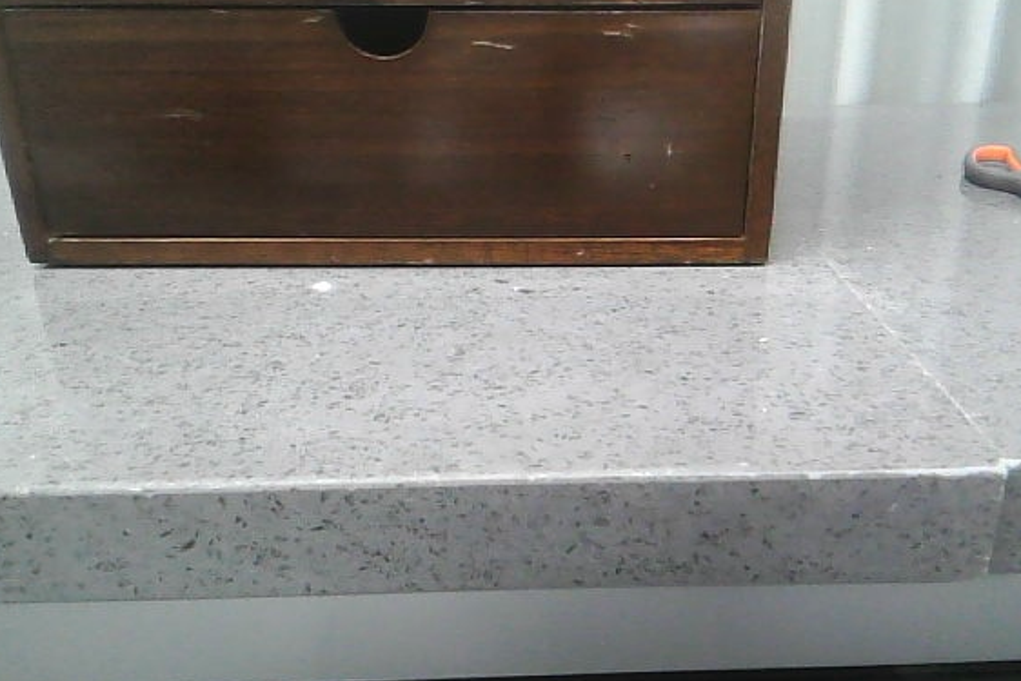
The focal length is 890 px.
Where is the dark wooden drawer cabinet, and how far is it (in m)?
(231, 93), 0.392 m
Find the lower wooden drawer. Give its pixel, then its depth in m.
(137, 124), 0.397 m
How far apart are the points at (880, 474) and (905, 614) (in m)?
0.07
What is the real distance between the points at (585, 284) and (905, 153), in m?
0.66
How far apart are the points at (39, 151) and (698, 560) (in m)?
0.34
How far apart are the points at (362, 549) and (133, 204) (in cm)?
23.9
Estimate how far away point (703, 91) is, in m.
0.39
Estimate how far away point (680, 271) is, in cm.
41.8
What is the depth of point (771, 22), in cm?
38.0
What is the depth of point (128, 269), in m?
0.42
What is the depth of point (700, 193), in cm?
40.6
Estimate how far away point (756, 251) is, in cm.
41.4
